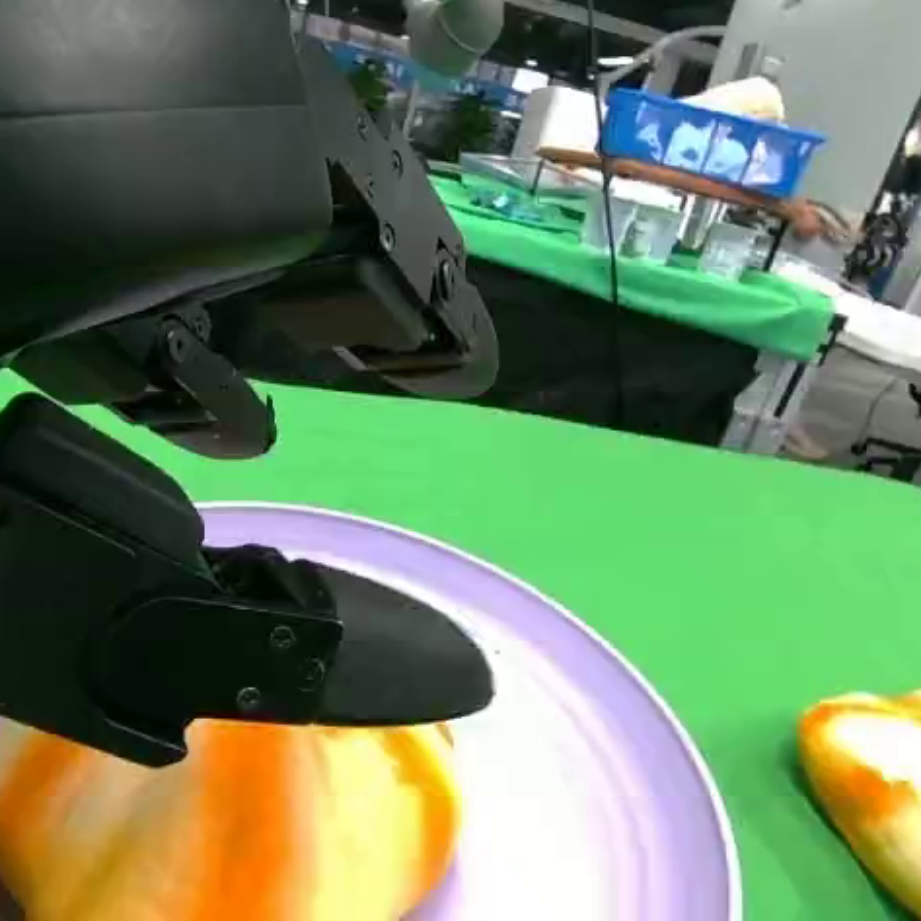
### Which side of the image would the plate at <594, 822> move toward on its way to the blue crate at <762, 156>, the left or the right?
right

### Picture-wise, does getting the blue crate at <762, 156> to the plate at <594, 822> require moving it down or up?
down

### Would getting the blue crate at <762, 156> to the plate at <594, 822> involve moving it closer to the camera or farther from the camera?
closer

